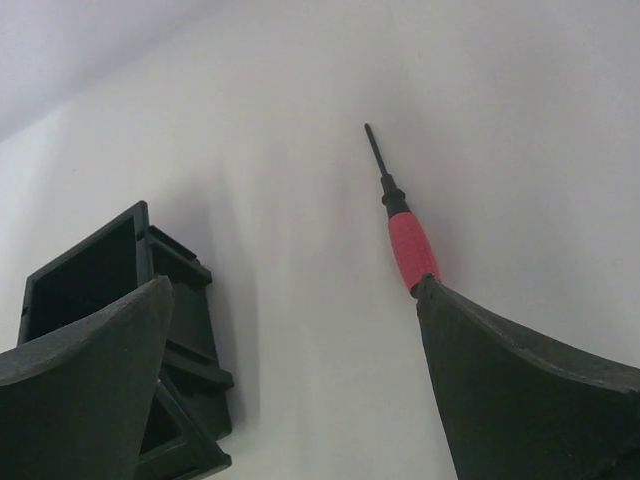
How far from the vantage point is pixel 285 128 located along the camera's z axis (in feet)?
1.221

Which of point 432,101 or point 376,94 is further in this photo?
point 376,94

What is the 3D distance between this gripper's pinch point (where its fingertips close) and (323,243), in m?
0.149

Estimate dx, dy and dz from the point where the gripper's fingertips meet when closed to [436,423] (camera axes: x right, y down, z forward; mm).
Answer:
(67, 75, 69)

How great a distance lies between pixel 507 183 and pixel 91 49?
0.627m

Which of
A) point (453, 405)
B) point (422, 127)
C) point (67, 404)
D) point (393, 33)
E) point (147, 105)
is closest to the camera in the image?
point (67, 404)

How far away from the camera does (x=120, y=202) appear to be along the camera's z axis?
1.419ft

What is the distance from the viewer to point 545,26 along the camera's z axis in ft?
0.999

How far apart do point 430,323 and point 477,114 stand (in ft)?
0.668

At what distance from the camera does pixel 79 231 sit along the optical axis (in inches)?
17.37

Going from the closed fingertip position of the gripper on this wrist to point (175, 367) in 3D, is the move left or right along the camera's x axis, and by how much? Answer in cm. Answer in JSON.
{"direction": "left", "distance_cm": 6.9}

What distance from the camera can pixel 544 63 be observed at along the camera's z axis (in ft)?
0.946

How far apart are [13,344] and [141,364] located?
1.265ft

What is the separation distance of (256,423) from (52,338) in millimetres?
193

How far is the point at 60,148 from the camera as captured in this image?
55.3cm

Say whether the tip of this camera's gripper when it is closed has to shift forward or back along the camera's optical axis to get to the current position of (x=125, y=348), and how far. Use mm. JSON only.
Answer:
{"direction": "back", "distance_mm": 44}

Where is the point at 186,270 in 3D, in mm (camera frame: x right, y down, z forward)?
(-96, 22, 306)

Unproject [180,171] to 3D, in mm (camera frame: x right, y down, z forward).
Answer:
(-135, -66, 410)

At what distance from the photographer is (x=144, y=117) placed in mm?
491

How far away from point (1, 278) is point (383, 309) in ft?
1.481

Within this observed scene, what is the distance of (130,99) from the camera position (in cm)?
52.8

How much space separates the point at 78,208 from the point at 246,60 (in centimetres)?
24.6

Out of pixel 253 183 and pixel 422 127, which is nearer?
pixel 422 127

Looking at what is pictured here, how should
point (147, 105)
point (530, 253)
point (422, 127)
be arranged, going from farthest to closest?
1. point (147, 105)
2. point (422, 127)
3. point (530, 253)

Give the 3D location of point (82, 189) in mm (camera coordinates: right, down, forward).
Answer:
(-273, -58, 480)

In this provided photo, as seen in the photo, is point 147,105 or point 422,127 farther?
point 147,105

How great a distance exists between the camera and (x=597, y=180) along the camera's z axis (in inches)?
9.42
